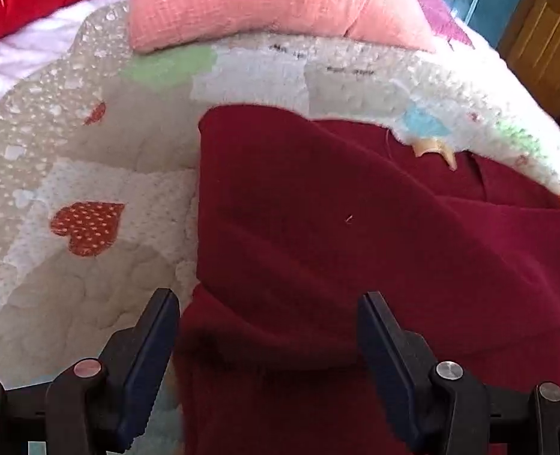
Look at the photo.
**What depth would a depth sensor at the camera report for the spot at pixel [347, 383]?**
150 millimeters

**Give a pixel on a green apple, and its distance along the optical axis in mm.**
I can't spot any green apple.

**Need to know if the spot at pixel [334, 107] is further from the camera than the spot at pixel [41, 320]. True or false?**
true

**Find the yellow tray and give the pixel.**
No yellow tray in view, so I can't say.

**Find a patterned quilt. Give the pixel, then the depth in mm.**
[42, 189], 195 millimeters

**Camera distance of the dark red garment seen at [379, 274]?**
179 millimeters

